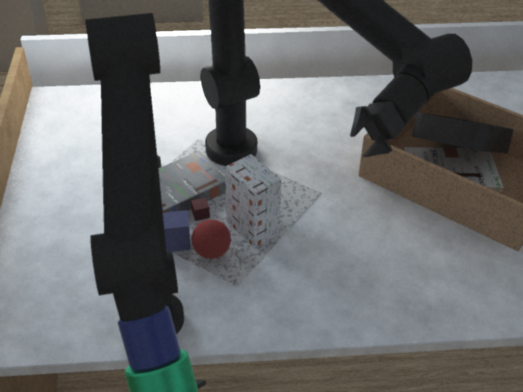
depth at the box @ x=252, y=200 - 1.50m
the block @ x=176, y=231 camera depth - 1.54m
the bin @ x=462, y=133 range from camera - 1.64m
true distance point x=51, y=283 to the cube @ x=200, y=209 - 0.35m
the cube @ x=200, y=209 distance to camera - 1.62m
